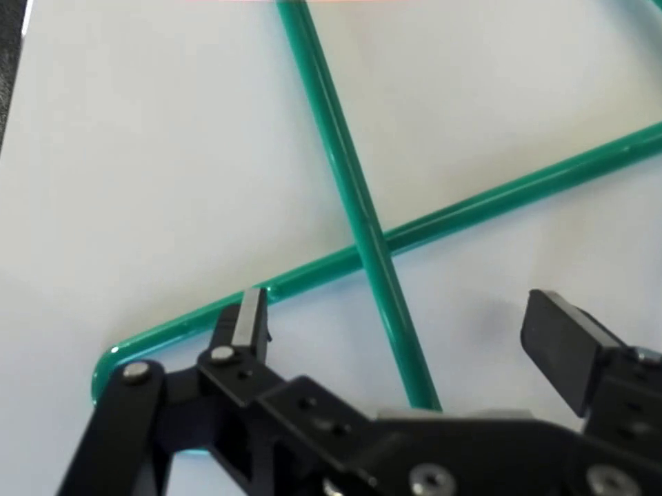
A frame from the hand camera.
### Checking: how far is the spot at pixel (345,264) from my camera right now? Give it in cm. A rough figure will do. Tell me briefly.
From the lens, the spot at pixel (345,264) is about 16 centimetres away.

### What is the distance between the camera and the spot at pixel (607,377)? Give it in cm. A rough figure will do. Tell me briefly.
From where the picture was taken, the spot at pixel (607,377) is about 10 centimetres away.

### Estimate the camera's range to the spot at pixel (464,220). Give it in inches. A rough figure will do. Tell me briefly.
The camera is separated from the spot at pixel (464,220) by 6 inches.

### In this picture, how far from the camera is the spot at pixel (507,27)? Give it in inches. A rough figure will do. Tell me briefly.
The spot at pixel (507,27) sits 6 inches from the camera.

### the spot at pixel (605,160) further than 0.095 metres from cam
yes

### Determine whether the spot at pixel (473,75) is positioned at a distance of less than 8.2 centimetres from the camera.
no

